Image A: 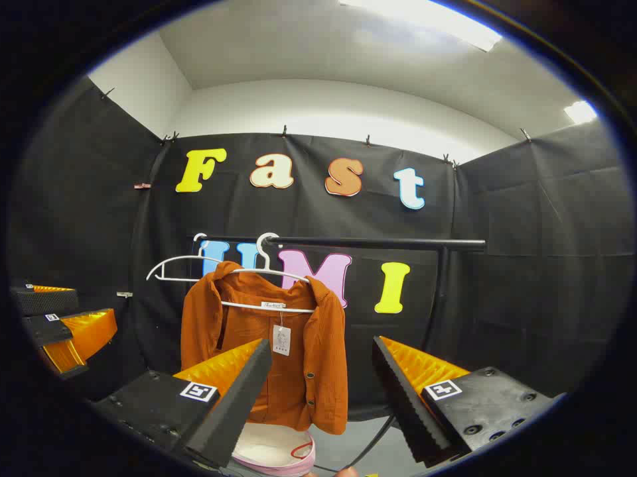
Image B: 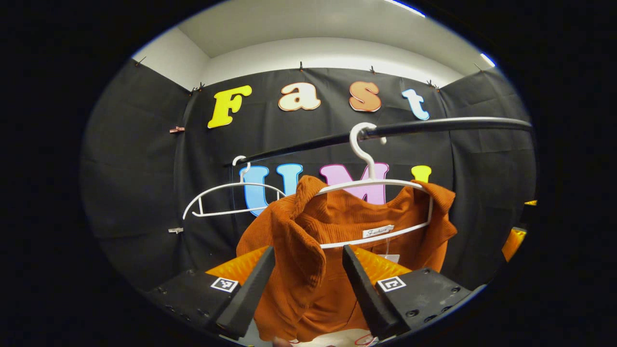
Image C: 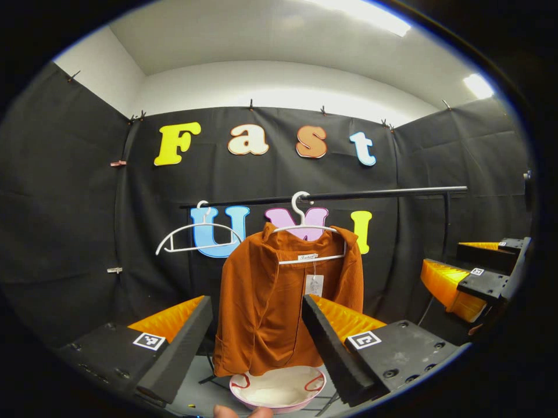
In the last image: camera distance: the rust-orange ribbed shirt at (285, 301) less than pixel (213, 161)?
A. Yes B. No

A

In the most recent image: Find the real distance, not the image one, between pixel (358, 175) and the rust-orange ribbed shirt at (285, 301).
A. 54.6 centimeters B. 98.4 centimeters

B

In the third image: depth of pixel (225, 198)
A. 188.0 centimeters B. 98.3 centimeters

B

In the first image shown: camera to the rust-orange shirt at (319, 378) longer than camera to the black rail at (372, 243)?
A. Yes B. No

A

